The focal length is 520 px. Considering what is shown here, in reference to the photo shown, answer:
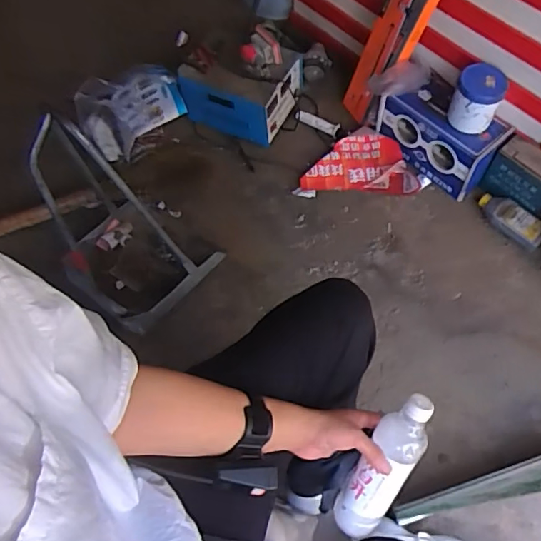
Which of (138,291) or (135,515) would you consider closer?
(135,515)

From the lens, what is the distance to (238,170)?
149.7cm

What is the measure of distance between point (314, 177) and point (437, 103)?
0.394 meters

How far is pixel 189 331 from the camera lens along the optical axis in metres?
1.305

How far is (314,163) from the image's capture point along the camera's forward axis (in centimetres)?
150.0

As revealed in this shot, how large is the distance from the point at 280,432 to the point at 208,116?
111.7 centimetres

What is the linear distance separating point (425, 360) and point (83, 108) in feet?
3.810

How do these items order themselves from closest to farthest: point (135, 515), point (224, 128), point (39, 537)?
point (39, 537) < point (135, 515) < point (224, 128)

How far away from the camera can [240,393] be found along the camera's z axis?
0.580 meters

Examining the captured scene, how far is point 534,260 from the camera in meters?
1.320

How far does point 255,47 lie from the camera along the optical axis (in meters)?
1.412

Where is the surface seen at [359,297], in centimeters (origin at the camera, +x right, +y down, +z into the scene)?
(12.8, 3.8, 73.8)

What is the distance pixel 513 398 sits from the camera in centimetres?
118.2

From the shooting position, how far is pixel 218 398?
551mm

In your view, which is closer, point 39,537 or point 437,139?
point 39,537

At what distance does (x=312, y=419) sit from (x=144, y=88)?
3.904ft

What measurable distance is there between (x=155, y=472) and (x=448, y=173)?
1.131 metres

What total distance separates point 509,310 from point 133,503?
43.21 inches

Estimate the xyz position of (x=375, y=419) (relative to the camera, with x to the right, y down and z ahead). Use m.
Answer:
(0.137, 0.194, 0.675)

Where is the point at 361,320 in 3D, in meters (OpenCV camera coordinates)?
(0.129, 0.071, 0.725)

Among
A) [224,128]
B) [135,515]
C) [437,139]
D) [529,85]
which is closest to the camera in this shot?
[135,515]

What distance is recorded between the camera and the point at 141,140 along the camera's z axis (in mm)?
1470

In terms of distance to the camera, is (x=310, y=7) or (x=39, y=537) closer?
(x=39, y=537)
